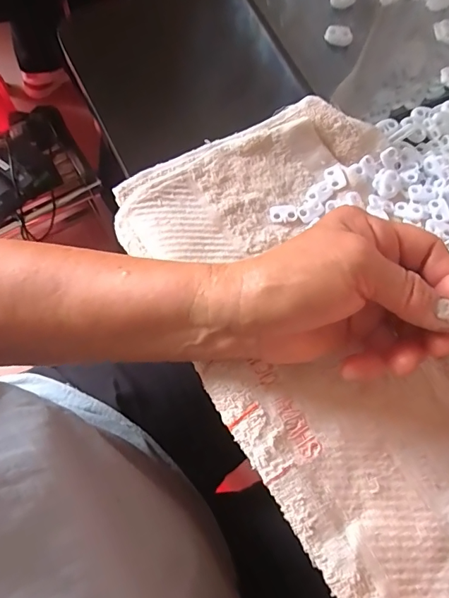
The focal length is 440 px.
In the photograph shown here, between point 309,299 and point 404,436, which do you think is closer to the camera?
point 309,299

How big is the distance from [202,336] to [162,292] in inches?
1.27

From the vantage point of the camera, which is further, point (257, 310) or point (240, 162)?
point (240, 162)

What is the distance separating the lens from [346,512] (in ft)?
0.791

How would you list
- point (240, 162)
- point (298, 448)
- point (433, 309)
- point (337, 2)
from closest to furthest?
point (433, 309)
point (298, 448)
point (240, 162)
point (337, 2)

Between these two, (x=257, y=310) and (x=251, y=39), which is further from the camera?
(x=251, y=39)

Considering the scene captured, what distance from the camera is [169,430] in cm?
43.1

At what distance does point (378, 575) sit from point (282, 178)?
9.72 inches

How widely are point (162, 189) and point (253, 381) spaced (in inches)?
5.64

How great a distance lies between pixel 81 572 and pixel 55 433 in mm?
69

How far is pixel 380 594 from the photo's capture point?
0.226 m

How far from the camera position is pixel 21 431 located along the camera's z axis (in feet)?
0.728

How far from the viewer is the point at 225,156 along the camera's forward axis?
1.029 ft

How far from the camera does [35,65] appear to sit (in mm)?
1171

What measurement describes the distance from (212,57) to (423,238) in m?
0.296

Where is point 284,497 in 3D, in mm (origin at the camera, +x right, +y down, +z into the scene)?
(33, 109, 240)

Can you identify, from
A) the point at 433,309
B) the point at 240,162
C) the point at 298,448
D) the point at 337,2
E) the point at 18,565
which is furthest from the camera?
the point at 337,2

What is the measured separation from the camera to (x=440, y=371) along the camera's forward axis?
0.272 m

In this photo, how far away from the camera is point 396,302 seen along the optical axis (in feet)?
0.705

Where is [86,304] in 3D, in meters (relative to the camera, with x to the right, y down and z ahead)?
(-0.078, 0.003, 0.248)

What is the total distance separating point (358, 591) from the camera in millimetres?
226

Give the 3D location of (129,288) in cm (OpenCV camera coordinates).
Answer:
(-5.2, -0.6, 24.2)

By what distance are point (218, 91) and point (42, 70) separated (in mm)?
987
